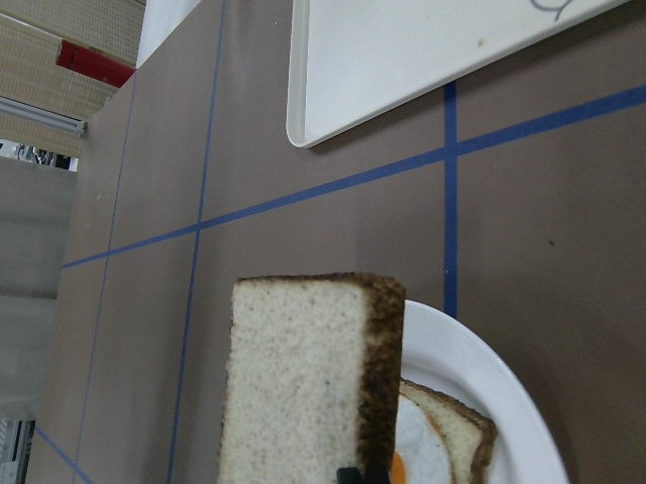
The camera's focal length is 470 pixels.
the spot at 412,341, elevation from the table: 26 mm.
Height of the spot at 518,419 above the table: 32 mm.
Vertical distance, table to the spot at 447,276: 0 mm.
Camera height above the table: 268 mm.
